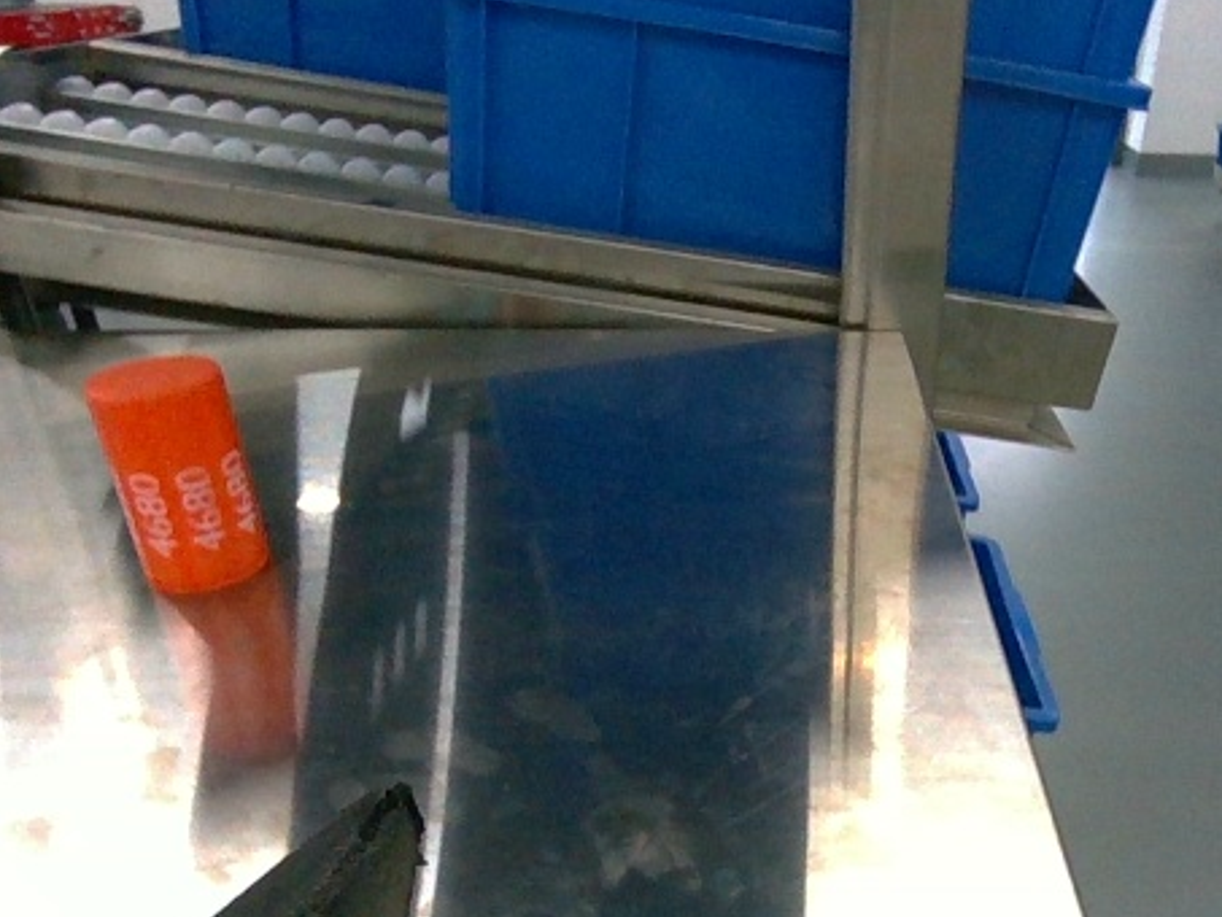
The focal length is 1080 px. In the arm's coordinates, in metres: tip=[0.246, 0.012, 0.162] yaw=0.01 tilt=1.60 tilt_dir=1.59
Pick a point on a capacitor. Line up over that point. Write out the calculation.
Capacitor: at (179, 473)
Going straight down, the gripper lands: below the image
Gap right in the image ≈ -0.228 m
Gap up in the image ≈ 0.288 m
Image right, in the arm's axes = (cos(yaw), sin(yaw)) = (cos(0.01), sin(0.01)) = (1.000, 0.010)
Image up, in the arm's axes = (-sin(yaw), cos(yaw)) = (-0.010, 1.000)
Move = gap right · image right + gap up · image up = -0.228 · (1.000, 0.010) + 0.288 · (-0.010, 1.000) = (-0.231, 0.286) m
Goal = tip + move = (0.246, 0.012) + (-0.231, 0.286) = (0.015, 0.298) m
Distance to move = √((-0.231)² + 0.286²) = 0.368 m
Already lined up (within 0.02 m)? 0.368 ≥ 0.02, so no
